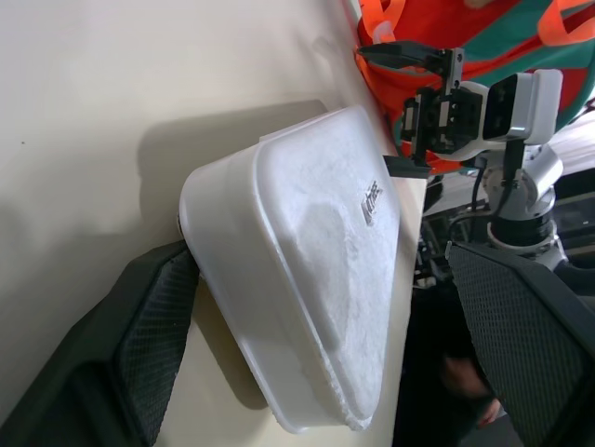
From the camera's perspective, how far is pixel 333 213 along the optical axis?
0.367ft

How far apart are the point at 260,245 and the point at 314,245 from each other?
0.016 metres

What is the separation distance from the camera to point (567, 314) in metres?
0.061

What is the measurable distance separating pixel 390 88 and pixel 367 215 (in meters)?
0.318

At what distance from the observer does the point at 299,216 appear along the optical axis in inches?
3.47

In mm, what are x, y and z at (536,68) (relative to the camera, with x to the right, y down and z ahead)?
(265, -173, 398)

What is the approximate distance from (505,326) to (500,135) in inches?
8.83

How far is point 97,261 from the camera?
8.1cm

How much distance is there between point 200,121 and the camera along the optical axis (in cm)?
12.3

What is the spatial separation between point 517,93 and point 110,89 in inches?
10.04

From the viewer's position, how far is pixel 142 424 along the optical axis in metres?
0.064

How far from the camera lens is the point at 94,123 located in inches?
3.42

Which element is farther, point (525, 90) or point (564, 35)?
point (564, 35)

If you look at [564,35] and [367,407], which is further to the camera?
[564,35]

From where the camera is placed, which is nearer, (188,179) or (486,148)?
(188,179)

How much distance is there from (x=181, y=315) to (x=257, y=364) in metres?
0.026

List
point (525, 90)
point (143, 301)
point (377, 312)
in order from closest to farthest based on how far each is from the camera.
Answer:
point (143, 301)
point (377, 312)
point (525, 90)

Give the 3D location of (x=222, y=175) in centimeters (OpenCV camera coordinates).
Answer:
(-1.7, -1.1, 8.4)

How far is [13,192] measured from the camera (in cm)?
6.9

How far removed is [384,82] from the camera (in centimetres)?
41.4

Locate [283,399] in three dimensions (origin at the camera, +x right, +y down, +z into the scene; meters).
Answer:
(-0.004, 0.046, 0.096)

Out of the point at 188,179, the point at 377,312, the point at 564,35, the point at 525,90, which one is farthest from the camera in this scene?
the point at 564,35

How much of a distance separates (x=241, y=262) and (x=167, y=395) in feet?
0.103
